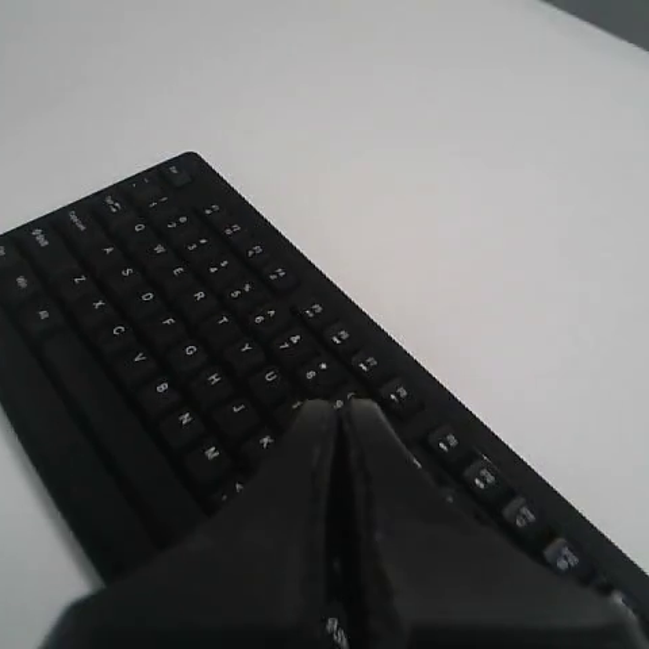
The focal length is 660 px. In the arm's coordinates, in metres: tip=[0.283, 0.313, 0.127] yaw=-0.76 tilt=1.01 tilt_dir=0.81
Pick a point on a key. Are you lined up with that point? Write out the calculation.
Key: at (235, 419)
Spot straight below the gripper: (324, 641)
Error right in the picture ≈ -0.036 m
Error up in the picture ≈ 0.076 m
Picture right, in the arm's axes = (cos(yaw), sin(yaw)) = (cos(-0.76), sin(-0.76)) = (0.725, -0.689)
Picture up, in the arm's axes = (-sin(yaw), cos(yaw)) = (0.689, 0.725)
Move = error right · picture right + error up · picture up = -0.036 · (0.725, -0.689) + 0.076 · (0.689, 0.725) = (0.026, 0.080) m
Target = tip + move = (0.283, 0.313) + (0.026, 0.080) = (0.309, 0.393) m
Distance to move = √(0.026² + 0.080²) = 0.084 m
Lined up (within 0.02 m)? 0.084 ≥ 0.02, so no
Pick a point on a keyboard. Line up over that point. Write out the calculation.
Keyboard: at (154, 334)
Spot straight below the gripper: (324, 641)
Error right in the picture ≈ -0.075 m
Error up in the picture ≈ 0.116 m
Picture right, in the arm's axes = (cos(yaw), sin(yaw)) = (cos(-0.76), sin(-0.76)) = (0.725, -0.689)
Picture up, in the arm's axes = (-sin(yaw), cos(yaw)) = (0.689, 0.725)
Move = error right · picture right + error up · picture up = -0.075 · (0.725, -0.689) + 0.116 · (0.689, 0.725) = (0.026, 0.136) m
Target = tip + move = (0.283, 0.313) + (0.026, 0.136) = (0.309, 0.449) m
Distance to move = √(0.026² + 0.136²) = 0.138 m
Already lined up (within 0.02 m)? 0.138 ≥ 0.02, so no
